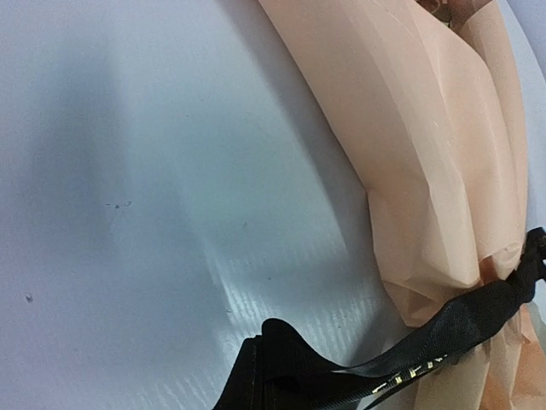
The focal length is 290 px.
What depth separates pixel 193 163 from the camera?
12.9 centimetres

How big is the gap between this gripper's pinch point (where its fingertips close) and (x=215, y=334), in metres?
0.04

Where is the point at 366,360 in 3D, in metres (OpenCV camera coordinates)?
(0.060, 0.095, 0.148)

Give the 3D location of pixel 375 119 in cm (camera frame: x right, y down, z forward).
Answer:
(4.2, -3.1, 10.3)

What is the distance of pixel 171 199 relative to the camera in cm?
12.4

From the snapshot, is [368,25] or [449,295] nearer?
[368,25]

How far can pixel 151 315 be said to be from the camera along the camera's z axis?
11.5cm

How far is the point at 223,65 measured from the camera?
13.9cm

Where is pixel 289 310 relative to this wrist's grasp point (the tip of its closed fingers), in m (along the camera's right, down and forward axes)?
(0.011, 0.003, 0.043)

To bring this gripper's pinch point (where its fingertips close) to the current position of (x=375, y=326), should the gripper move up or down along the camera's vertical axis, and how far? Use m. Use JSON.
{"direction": "down", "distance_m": 0.023}

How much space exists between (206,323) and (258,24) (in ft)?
0.53

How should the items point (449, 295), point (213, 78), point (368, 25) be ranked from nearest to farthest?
1. point (368, 25)
2. point (449, 295)
3. point (213, 78)

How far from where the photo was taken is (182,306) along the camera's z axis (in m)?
0.12

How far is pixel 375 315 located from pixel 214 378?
0.317 ft

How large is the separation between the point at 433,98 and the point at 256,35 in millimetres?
106

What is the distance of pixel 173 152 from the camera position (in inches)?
4.99

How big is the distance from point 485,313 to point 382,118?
0.10 metres

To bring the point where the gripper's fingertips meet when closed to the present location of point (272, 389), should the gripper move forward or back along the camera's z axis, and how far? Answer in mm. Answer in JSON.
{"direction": "back", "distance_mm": 32}

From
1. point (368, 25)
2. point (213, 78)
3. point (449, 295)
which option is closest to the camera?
point (368, 25)

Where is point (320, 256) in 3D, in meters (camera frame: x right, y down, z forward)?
(0.028, 0.029, 0.145)

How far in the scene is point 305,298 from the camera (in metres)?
0.14

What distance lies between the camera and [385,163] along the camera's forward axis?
0.372ft

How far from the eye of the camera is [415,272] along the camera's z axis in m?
0.12

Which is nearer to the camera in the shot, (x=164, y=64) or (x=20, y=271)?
(x=20, y=271)

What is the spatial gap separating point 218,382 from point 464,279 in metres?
0.12

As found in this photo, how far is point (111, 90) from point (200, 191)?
67 millimetres
